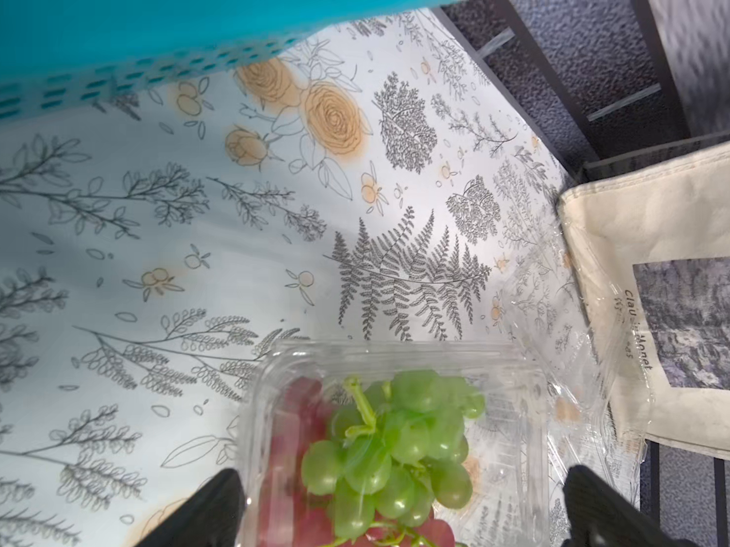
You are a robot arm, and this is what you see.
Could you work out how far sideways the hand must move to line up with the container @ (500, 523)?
0.09 m right
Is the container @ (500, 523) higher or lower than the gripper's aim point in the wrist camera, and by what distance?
0.20 m down
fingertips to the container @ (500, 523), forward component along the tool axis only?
~0.11 m
